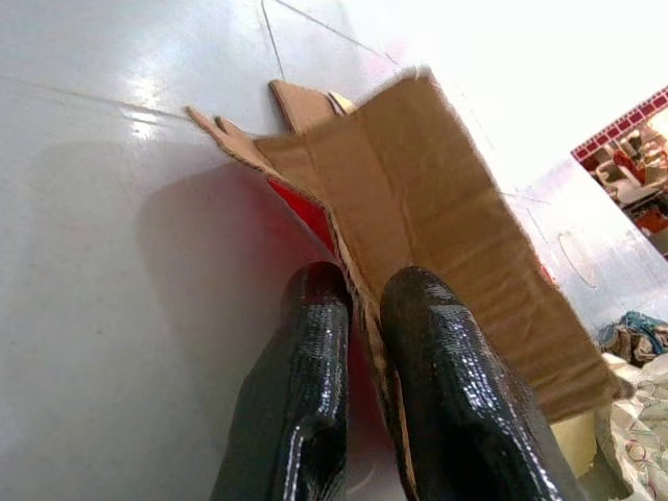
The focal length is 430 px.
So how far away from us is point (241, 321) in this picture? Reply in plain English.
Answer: It's about 10.3 cm away.
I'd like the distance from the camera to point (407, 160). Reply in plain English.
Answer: Roughly 14.9 cm from the viewpoint.
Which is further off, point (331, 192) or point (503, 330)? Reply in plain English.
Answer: My answer is point (331, 192).
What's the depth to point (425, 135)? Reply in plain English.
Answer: The depth is 14.8 cm.
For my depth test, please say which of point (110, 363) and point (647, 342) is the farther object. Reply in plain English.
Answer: Point (647, 342), I'd say.
